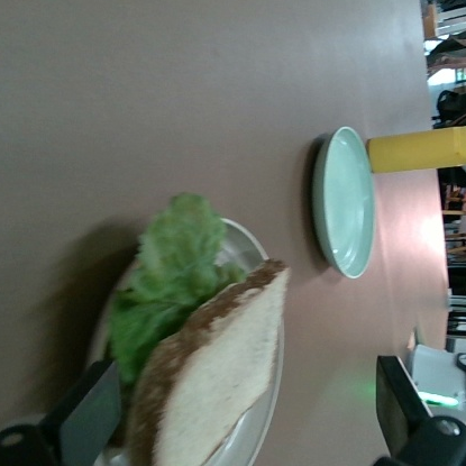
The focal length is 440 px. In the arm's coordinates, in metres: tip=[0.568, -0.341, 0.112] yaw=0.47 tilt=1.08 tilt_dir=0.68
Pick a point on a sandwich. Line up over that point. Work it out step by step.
Sandwich: at (210, 371)
Spot straight below the gripper: (48, 336)
Offset right in the picture ≈ 0.052 m
Offset up in the picture ≈ -0.022 m
Picture right, in the arm's axes = (cos(yaw), sin(yaw)) = (cos(0.47), sin(0.47)) = (0.892, 0.453)
Picture up, in the arm's axes = (-sin(yaw), cos(yaw)) = (-0.453, 0.892)
Move = offset right × picture right + offset up × picture up = 0.052 × (0.892, 0.453) + (-0.022) × (-0.453, 0.892) = (0.056, 0.004) m
New position = tip + move = (0.568, -0.341) + (0.056, 0.004) = (0.624, -0.337) m
Distance to move = √(0.056² + 0.004²) = 0.056 m
Lined up already (within 0.02 m)? 0.056 ≥ 0.02, so no
